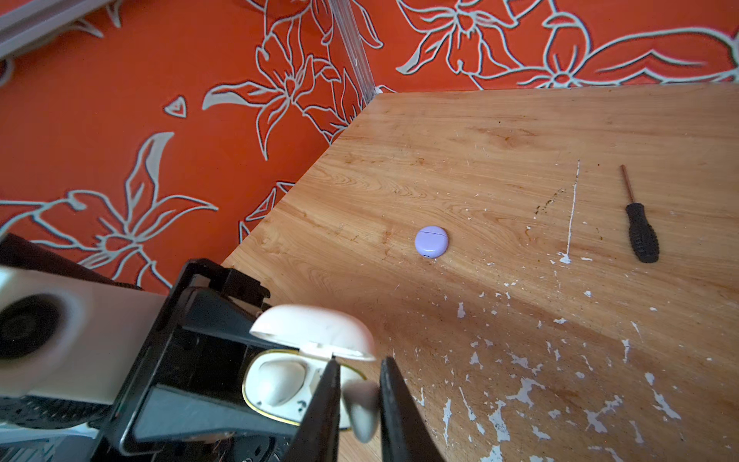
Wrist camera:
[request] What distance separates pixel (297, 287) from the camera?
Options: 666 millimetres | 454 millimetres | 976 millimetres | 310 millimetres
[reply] 454 millimetres
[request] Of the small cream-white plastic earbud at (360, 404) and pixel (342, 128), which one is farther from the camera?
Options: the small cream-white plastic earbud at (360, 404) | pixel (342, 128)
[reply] pixel (342, 128)
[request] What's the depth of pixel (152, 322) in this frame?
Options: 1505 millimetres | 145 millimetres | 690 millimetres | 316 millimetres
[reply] 145 millimetres
